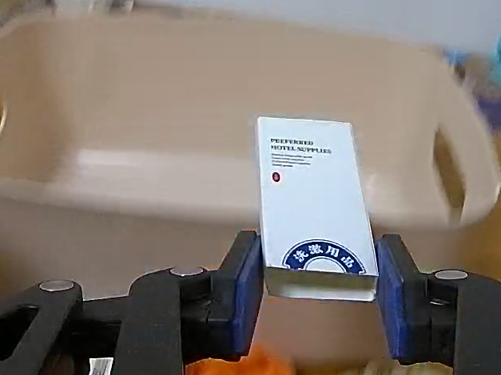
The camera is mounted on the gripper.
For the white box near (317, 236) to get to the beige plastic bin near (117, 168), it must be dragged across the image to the left.
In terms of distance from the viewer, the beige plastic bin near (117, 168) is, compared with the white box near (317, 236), farther.
